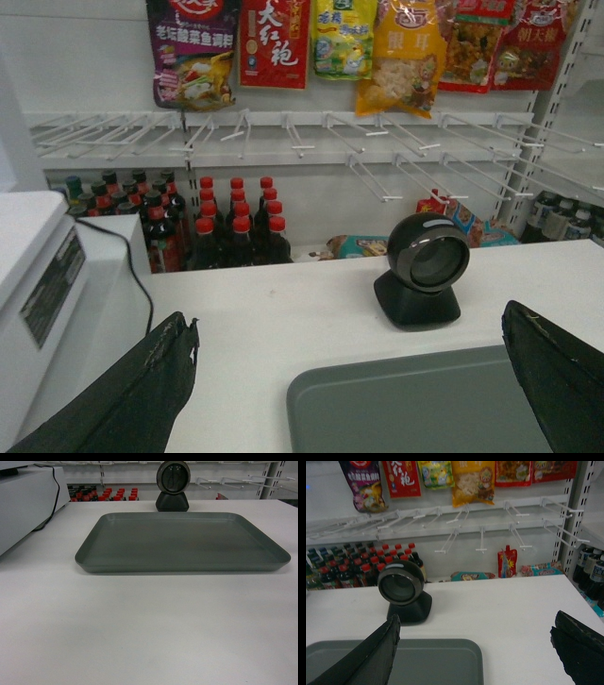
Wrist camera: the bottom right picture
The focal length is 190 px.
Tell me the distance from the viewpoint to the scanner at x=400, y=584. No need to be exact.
0.38 metres

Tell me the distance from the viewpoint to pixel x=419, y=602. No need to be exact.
0.40 metres

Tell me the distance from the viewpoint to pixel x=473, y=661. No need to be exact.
0.31 metres

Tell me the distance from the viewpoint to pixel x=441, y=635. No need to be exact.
0.37 metres

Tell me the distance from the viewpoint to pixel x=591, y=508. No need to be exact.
0.81 metres

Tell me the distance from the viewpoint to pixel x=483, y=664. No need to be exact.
0.31 metres

